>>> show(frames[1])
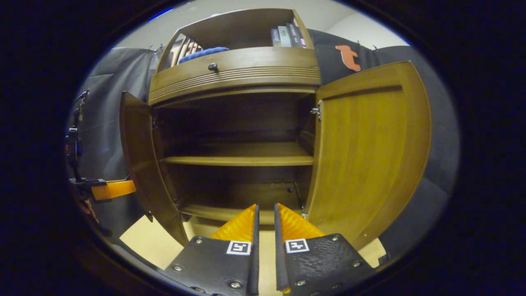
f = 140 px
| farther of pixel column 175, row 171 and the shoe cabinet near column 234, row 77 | pixel column 175, row 171 |
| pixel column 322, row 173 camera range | 12 inches |
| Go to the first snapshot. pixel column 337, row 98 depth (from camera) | 8 inches |
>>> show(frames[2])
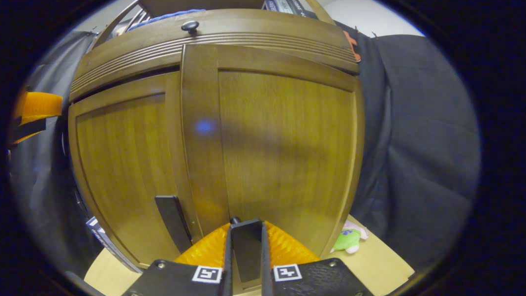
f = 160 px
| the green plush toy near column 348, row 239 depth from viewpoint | 15 inches |
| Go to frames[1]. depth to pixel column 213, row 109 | 22 inches |
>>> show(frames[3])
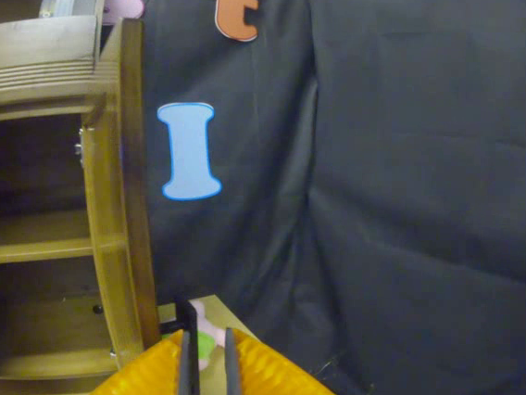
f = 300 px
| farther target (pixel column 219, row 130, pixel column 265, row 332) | pixel column 265, row 332 |
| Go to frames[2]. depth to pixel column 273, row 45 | 7 inches |
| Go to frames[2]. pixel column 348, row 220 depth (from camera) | 24 inches |
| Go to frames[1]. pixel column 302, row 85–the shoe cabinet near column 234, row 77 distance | 7 inches |
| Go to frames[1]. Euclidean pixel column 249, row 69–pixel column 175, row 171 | 19 inches |
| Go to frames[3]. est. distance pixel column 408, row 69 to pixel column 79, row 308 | 45 inches |
